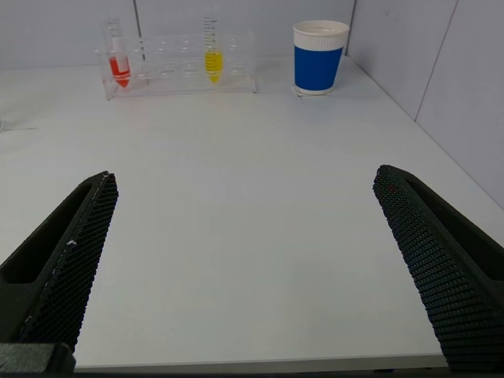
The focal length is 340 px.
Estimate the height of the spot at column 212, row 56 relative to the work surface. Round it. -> 6 cm
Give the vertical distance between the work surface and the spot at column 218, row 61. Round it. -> 5 cm
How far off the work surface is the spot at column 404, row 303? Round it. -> 0 cm
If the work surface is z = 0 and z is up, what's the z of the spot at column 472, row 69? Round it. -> 9 cm
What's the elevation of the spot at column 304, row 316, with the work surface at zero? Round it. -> 0 cm
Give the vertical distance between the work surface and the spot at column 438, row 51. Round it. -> 9 cm
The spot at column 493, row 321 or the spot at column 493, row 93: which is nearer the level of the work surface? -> the spot at column 493, row 93
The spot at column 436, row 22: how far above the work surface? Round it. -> 11 cm
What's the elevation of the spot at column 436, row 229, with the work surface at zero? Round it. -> 15 cm
